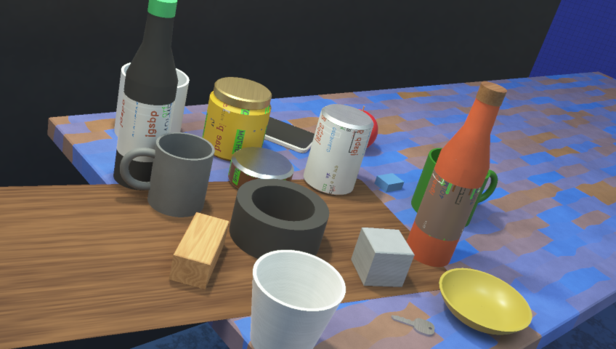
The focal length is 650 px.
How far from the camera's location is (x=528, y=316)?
0.72 meters

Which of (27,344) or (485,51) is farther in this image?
(485,51)

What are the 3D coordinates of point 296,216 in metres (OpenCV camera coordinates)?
(-0.014, 0.052, 0.806)

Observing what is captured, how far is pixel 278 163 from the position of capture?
2.875 feet

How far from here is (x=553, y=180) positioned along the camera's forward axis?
1.16 m

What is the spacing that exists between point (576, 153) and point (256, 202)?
0.80m

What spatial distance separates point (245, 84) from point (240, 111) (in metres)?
0.06

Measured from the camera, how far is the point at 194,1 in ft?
4.00

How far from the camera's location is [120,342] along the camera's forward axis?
1.56 metres

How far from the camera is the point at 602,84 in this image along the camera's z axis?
1892 millimetres

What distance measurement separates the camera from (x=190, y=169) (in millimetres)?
741

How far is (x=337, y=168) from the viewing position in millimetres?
883

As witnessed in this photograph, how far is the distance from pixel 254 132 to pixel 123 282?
326 mm

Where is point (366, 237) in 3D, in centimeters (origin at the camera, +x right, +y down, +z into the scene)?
(6.7, 7.2, 74.3)

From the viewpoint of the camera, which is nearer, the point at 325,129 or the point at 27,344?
the point at 27,344

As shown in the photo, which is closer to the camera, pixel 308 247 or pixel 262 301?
pixel 262 301

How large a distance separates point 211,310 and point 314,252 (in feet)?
0.53

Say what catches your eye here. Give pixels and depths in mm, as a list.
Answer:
- bowl (484,302): 765 mm
- block (388,182): 956 mm
- can (258,166): 855 mm
- bottle (148,92): 739 mm
